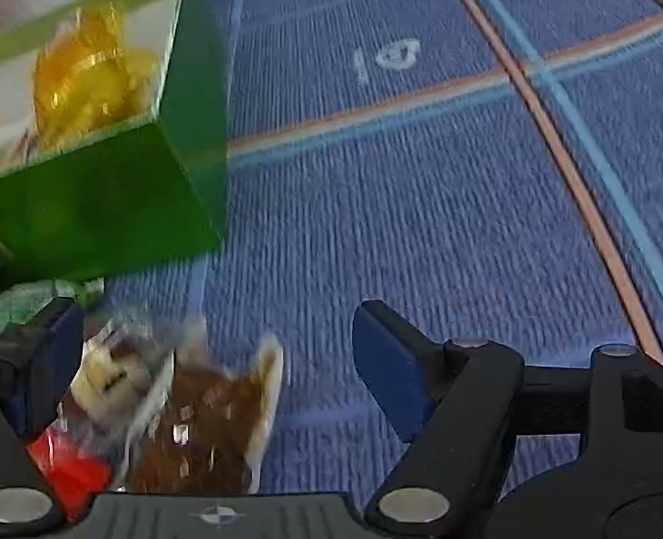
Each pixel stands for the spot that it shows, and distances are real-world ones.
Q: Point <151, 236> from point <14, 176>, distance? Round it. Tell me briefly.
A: About 6 centimetres, straight-line.
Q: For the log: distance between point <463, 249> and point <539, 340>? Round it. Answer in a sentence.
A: I'd say 5 centimetres.
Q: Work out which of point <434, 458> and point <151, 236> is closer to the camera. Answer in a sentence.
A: The nearer one is point <434, 458>.
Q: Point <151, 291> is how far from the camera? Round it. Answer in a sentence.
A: I'd estimate 27 centimetres.
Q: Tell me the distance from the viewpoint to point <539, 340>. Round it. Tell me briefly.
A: Roughly 21 centimetres.
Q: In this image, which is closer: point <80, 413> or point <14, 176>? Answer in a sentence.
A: Point <80, 413> is the nearer one.
